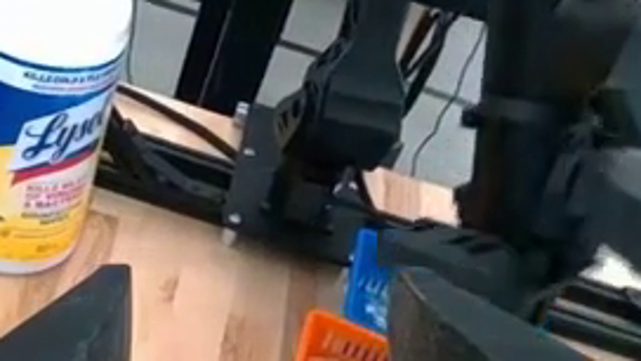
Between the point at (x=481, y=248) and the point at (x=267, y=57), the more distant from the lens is the point at (x=267, y=57).
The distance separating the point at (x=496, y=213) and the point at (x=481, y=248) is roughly 1.9 centimeters.
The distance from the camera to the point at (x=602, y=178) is 37.4 centimeters.
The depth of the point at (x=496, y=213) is 40.1 centimeters.
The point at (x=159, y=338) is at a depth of 53.9 centimeters.
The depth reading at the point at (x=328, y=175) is 64.4 centimeters.
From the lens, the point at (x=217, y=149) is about 73.6 centimeters away.
